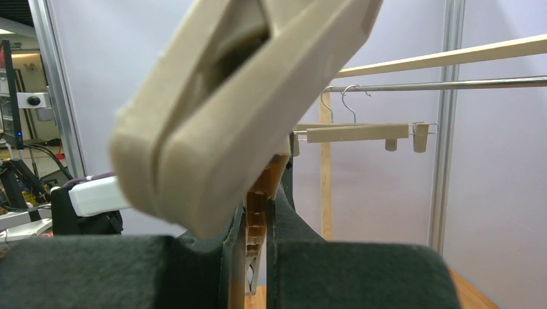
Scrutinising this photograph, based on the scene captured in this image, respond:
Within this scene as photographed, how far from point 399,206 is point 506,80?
655 millimetres

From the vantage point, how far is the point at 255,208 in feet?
0.374

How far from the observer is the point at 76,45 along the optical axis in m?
0.661

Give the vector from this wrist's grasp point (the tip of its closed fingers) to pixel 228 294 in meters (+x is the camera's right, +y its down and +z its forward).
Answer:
(-0.003, 0.011, -0.090)

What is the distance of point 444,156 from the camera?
81.5 centimetres

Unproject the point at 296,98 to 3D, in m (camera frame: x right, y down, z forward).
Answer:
(0.006, -0.013, 0.067)

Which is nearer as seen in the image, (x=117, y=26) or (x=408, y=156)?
(x=117, y=26)

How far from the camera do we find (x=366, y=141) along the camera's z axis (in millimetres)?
799

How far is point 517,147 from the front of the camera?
61.2 centimetres

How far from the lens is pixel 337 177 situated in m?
0.813

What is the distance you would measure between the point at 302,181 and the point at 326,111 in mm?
241

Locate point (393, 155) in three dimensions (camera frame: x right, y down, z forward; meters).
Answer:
(0.361, 0.007, 0.817)

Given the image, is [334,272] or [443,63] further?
[443,63]

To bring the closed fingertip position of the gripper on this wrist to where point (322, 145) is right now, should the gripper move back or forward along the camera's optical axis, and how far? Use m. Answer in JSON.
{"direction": "forward", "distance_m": 0.511}

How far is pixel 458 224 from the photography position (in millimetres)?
801

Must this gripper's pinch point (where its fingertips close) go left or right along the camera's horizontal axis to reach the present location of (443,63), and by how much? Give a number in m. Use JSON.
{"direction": "right", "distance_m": 0.210}

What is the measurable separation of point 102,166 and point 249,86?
80.1cm

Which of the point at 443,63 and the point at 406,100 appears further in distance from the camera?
the point at 406,100

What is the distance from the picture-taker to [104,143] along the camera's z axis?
0.716 m

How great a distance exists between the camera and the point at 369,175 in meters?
0.823

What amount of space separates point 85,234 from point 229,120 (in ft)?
1.775

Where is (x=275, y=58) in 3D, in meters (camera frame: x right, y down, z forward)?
(0.001, -0.021, 0.061)

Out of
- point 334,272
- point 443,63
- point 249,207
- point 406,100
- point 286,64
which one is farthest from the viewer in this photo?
point 406,100

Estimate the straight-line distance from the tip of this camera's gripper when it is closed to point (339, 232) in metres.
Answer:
0.770

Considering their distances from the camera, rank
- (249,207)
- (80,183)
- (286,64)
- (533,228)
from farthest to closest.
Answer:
1. (533,228)
2. (80,183)
3. (249,207)
4. (286,64)

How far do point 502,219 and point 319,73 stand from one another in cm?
82.2

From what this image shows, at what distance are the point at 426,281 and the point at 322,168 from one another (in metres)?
0.650
